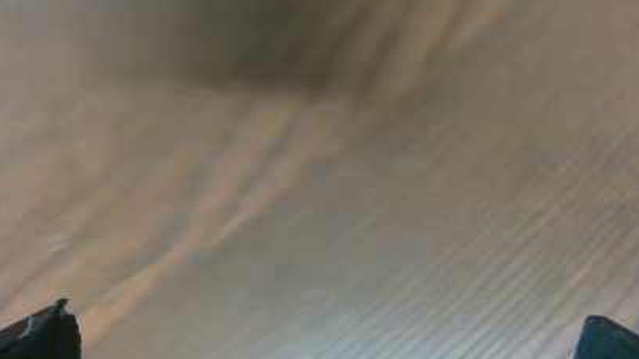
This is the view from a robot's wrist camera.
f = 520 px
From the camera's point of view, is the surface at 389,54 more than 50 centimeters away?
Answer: no
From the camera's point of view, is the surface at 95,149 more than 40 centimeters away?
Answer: no
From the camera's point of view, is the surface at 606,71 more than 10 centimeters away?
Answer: yes
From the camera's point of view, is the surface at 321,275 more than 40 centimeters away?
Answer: no
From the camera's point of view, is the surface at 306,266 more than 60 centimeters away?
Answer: no
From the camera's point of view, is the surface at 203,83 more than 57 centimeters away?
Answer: no
